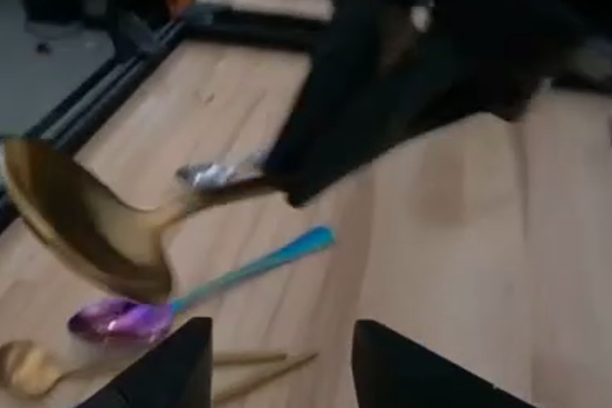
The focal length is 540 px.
Operator question: is the teal handle at (192, 298) on the right of the gripper? Answer yes or no.
No
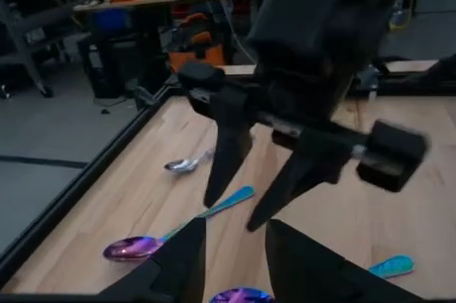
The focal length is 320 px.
Operator question: is the iridescent purple spoon at (134, 247) on the right of the gripper? Answer yes or no.
No
